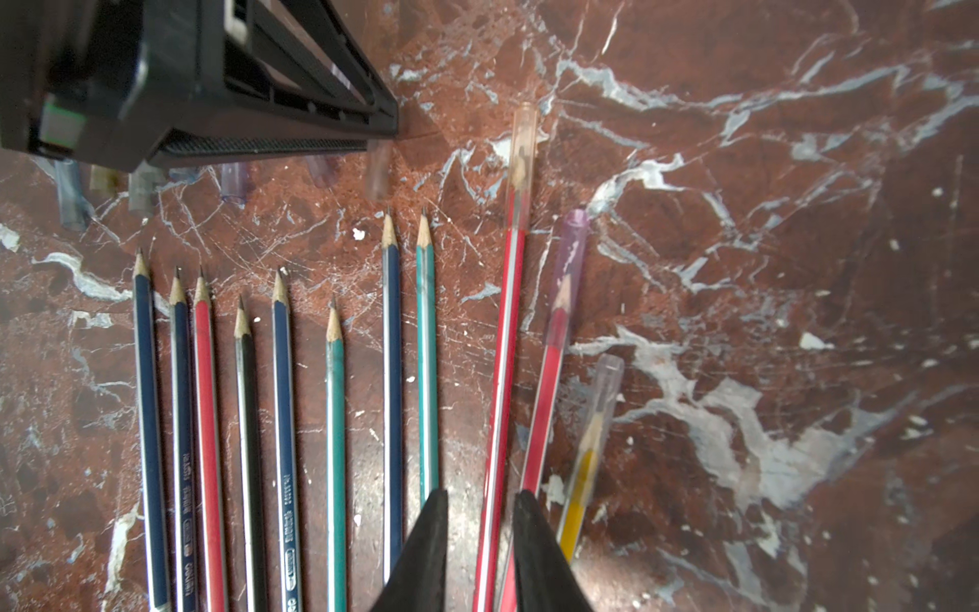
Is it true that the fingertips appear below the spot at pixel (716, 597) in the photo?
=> nope
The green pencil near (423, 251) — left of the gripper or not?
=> yep
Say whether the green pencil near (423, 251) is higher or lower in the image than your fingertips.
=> higher
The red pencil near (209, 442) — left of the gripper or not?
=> yep
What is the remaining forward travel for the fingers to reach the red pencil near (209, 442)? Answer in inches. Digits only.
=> 2.1
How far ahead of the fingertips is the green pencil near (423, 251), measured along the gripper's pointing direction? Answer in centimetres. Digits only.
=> 7.6
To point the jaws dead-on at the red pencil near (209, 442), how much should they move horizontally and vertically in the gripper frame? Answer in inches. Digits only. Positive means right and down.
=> [-5.0, 1.4]
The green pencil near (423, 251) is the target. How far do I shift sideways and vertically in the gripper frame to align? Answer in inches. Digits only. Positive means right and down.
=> [-1.0, -1.7]
